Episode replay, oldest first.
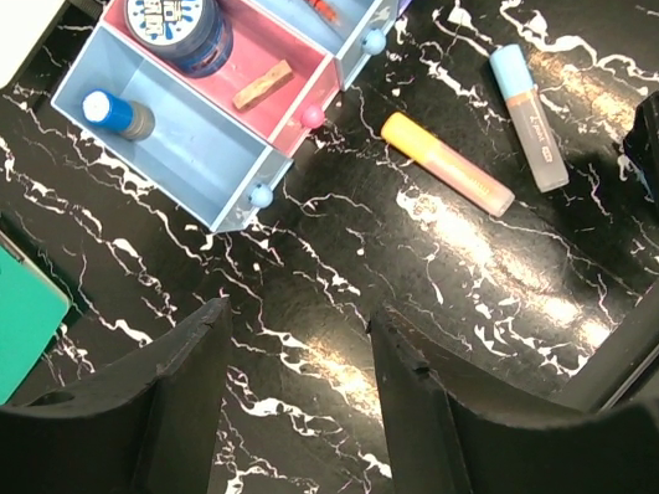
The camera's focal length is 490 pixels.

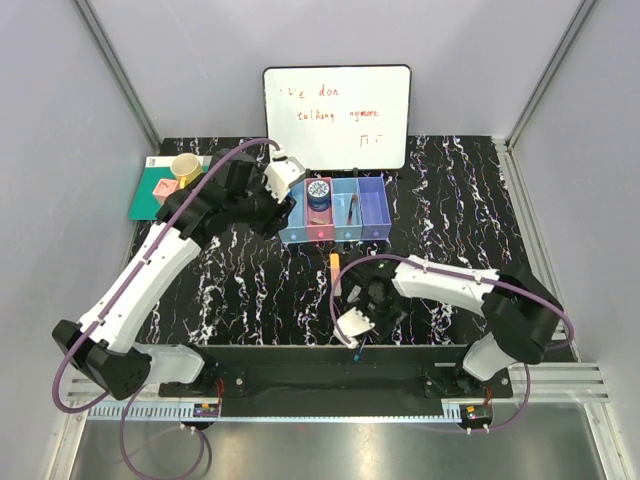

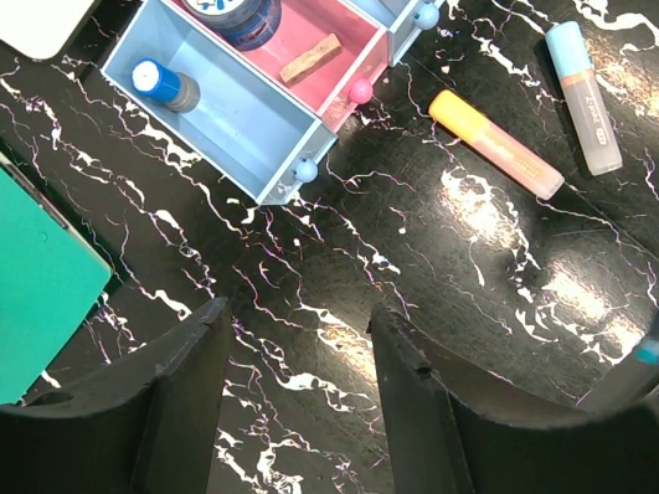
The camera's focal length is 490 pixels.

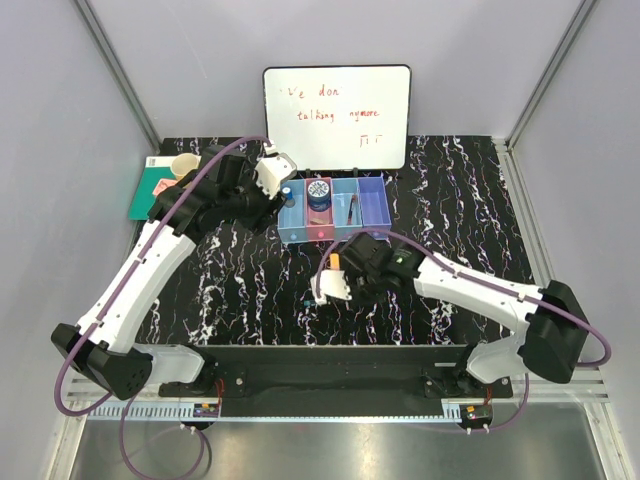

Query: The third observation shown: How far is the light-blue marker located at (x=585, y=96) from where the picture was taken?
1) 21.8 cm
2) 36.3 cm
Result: 2
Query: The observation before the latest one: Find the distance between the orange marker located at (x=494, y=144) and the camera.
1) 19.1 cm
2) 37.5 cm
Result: 2
